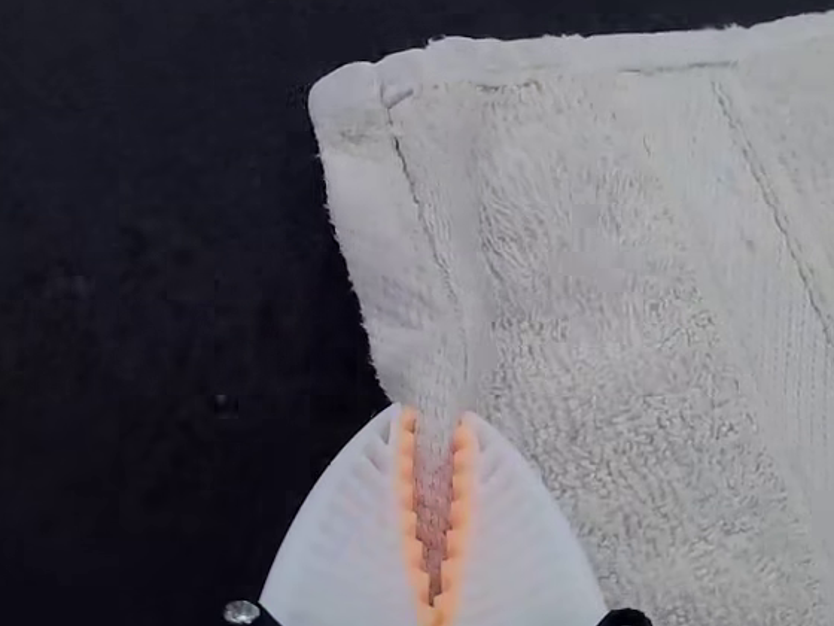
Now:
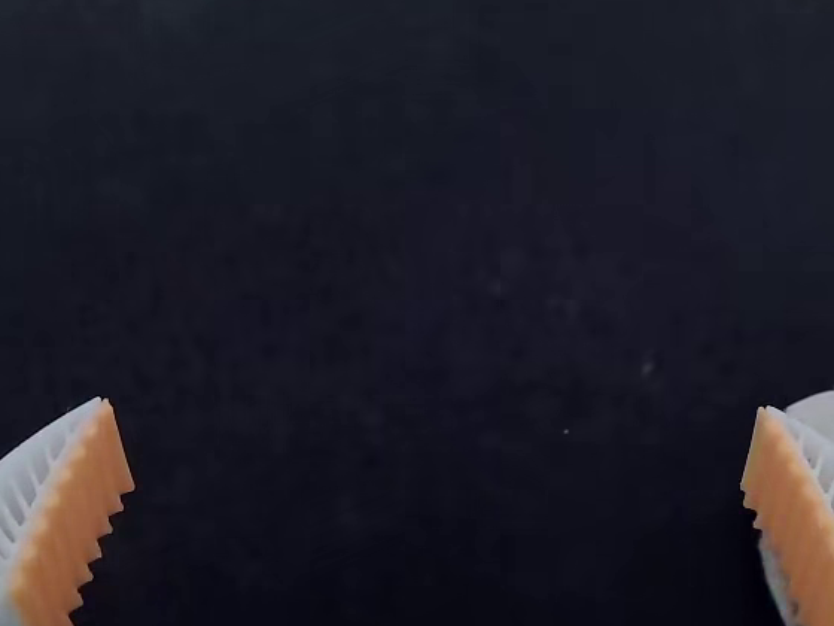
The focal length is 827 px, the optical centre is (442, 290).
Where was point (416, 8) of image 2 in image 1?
out of view
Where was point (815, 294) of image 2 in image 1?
out of view
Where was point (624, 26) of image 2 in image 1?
out of view
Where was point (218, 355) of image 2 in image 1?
out of view
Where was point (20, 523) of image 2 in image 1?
on the gripper
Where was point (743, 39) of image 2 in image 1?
out of view
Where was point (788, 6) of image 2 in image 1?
out of view
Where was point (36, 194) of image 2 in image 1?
out of view
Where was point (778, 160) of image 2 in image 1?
out of view
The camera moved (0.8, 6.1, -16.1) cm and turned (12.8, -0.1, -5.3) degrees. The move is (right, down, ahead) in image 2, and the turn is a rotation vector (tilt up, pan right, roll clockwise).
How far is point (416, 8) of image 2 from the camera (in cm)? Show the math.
Same point in image 1: out of view, so can't triangulate
Estimated depth: about 36.6 cm
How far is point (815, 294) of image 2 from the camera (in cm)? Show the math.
Same point in image 1: out of view, so can't triangulate
Estimated depth: about 28.1 cm
